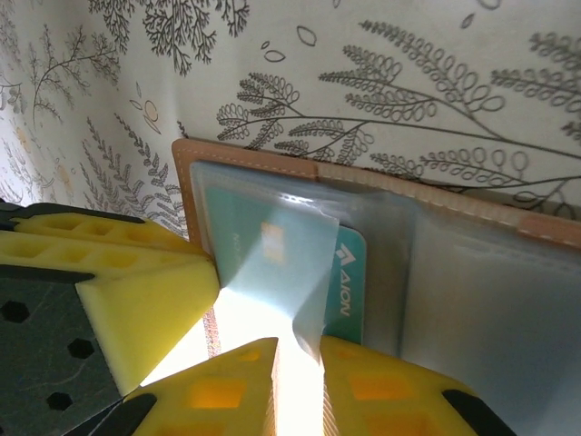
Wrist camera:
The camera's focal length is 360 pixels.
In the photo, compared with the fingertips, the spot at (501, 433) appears lower.
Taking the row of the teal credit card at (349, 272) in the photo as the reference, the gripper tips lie below it.
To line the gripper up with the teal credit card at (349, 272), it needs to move 1.1 cm to the right.
